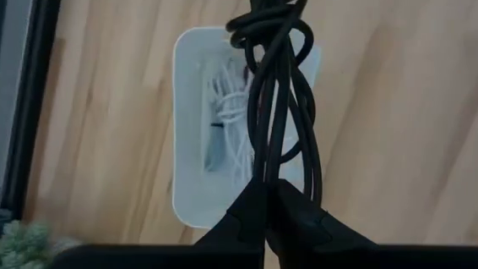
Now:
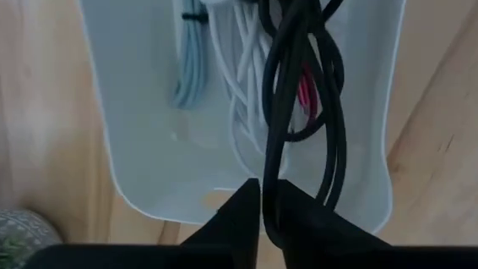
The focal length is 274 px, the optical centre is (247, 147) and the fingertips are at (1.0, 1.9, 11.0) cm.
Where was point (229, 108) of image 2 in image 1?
[232, 170]
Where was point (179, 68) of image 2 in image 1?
[209, 151]
